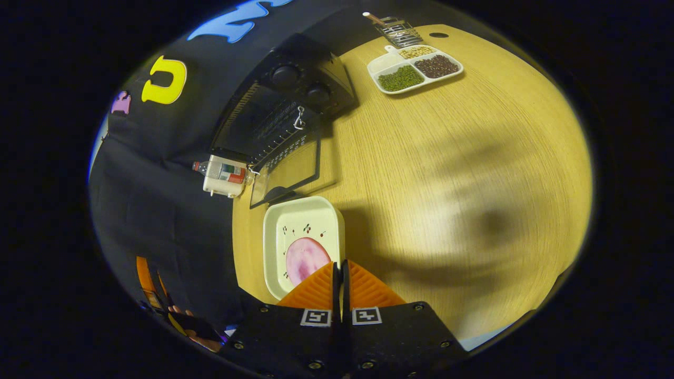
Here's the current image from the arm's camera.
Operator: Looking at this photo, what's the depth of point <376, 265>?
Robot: Approximately 0.183 metres.
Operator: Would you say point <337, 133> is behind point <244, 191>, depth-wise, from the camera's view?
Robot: nope
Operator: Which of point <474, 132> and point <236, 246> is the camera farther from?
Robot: That would be point <236, 246>.
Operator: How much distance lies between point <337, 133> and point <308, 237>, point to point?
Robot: Close to 0.202 metres.
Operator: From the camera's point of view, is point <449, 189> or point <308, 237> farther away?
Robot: Point <308, 237> is deeper.
